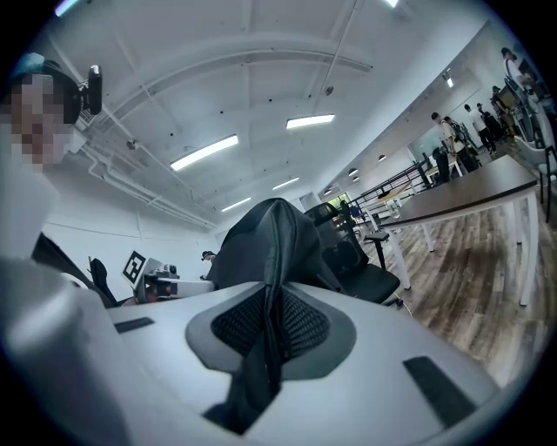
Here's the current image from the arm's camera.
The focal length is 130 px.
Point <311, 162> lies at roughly 5.52 m from the camera.
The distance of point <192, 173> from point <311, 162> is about 4.67 m.
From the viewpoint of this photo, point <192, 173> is 3.19 m away.
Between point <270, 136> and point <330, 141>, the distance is 2.22 m.
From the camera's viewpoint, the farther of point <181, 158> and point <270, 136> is point <270, 136>.
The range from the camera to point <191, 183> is 3.54 m.
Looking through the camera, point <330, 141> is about 4.09 m away.
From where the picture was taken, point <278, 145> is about 3.86 m away.
